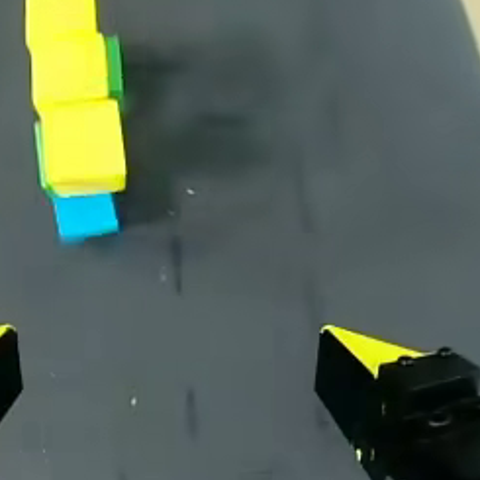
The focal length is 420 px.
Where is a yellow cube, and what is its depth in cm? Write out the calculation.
Pixel: (81, 134)
Endpoints: (43, 152), (121, 144)
Apparent span = sqrt((121 - 43)^2 + (152 - 144)^2) = 78 px
Physical span ≈ 3.0 cm
Distance = focal length * physical span / apparent span = 420 * 3.0 / 78 = 16.2 cm
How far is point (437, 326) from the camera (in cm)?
24.5
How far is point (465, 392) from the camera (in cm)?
6.2
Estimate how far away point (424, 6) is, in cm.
29.3
